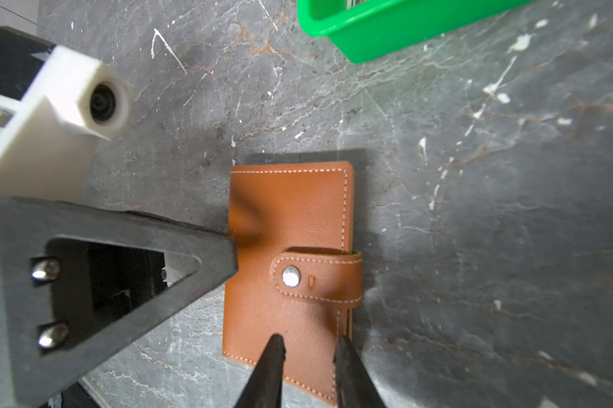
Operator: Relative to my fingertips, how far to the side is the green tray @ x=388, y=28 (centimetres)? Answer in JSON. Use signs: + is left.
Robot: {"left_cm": -3.4}
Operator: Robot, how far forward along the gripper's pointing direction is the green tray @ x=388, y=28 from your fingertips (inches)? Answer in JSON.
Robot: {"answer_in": 2.2}
